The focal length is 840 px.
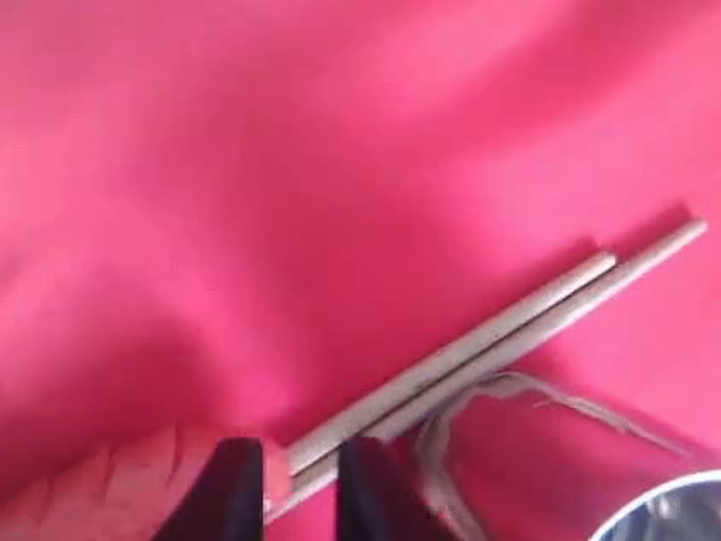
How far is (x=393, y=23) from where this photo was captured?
0.677 feet

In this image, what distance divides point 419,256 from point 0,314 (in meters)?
0.10

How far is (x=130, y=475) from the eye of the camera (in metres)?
0.20

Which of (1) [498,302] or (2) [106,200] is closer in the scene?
(2) [106,200]

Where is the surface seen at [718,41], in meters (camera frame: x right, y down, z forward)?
(0.093, -0.060, 0.229)

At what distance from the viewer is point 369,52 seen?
0.675 feet

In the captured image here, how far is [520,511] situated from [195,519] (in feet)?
0.28

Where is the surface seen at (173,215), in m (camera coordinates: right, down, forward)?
(-0.044, -0.013, 0.197)

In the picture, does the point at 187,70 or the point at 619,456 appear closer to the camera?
the point at 619,456

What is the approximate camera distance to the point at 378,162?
210 millimetres

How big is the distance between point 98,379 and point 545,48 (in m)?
0.14

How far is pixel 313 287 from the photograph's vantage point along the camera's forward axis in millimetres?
209

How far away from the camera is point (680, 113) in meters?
0.23

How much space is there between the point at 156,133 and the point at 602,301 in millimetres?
125

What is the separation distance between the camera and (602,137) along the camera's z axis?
8.88 inches

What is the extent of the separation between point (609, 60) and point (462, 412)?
0.10 meters

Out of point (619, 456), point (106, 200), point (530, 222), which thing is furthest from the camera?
point (530, 222)

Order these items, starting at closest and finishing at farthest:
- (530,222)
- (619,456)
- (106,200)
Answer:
(619,456) → (106,200) → (530,222)

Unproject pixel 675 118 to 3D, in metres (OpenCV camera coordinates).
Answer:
(0.083, -0.040, 0.230)

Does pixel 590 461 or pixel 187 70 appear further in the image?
pixel 187 70

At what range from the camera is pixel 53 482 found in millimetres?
196

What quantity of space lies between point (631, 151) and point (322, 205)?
0.277 ft

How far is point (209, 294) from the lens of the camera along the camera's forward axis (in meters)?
0.20
